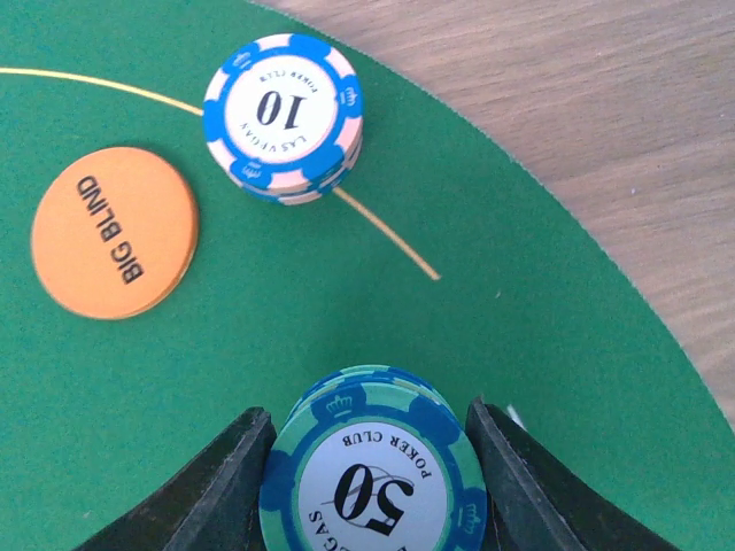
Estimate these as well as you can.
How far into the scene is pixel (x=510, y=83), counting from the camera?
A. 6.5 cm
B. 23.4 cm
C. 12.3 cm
C
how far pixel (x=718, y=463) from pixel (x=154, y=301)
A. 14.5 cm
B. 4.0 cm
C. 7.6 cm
A
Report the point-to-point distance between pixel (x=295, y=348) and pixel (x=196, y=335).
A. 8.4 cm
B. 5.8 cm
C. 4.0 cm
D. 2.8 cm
D
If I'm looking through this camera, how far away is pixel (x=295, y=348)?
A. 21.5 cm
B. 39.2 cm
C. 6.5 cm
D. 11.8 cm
D
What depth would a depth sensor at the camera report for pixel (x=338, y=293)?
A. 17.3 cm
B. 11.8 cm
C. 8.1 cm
B
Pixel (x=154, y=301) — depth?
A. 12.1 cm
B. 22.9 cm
A
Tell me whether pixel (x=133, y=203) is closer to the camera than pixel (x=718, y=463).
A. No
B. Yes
A
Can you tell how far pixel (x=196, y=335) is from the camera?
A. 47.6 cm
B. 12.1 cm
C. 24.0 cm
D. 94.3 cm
B
